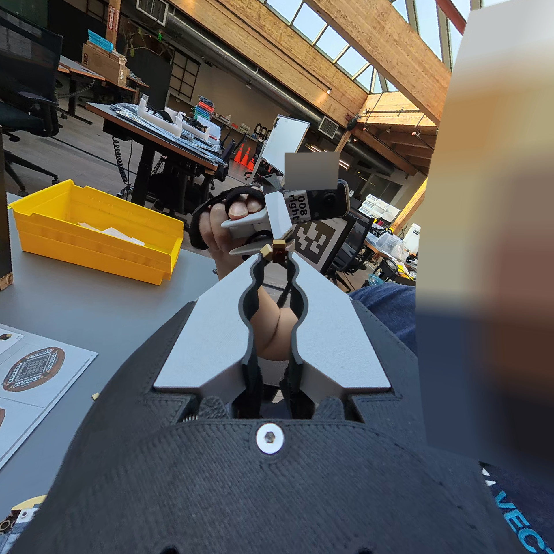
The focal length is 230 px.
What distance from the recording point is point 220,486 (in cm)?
4.3

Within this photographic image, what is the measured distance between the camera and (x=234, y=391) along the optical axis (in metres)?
0.073

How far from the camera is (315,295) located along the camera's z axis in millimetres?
98

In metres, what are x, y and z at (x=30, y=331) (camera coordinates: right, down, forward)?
(-0.390, 0.085, 0.367)

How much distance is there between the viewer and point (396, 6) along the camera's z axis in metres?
4.772

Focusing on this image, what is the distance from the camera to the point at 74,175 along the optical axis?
237.2 cm

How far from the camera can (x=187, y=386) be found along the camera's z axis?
0.064 meters

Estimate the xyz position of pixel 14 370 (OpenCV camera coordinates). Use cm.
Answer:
(-36.0, 12.8, 31.9)

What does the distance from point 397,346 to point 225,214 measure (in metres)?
0.206

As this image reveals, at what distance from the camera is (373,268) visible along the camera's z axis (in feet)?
16.187

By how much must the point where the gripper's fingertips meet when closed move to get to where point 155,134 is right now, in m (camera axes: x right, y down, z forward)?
(-0.758, -0.876, 1.297)

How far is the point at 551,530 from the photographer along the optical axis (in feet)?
0.603

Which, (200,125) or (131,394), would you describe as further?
(200,125)

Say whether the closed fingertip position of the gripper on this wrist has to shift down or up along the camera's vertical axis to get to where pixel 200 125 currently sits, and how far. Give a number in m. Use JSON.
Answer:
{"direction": "up", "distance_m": 1.402}

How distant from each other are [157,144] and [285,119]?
2.207m

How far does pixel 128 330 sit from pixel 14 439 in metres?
0.197

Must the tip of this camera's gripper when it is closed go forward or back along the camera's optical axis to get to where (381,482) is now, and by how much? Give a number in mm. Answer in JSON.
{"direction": "back", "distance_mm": 109}

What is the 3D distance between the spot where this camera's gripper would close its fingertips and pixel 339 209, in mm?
170

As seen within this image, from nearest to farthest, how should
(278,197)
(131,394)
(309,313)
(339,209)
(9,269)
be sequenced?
(131,394) → (309,313) → (278,197) → (339,209) → (9,269)

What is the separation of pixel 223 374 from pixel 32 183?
2.879 m

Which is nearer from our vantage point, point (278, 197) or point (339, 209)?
point (278, 197)

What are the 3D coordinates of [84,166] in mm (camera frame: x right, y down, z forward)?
(-2189, -1254, 2641)

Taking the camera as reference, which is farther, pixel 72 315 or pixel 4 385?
pixel 72 315

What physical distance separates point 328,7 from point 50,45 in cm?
348.1

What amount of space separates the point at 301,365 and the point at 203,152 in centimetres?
188.3

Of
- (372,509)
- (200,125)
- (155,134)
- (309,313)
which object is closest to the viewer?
(372,509)

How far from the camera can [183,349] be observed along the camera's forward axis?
0.075m
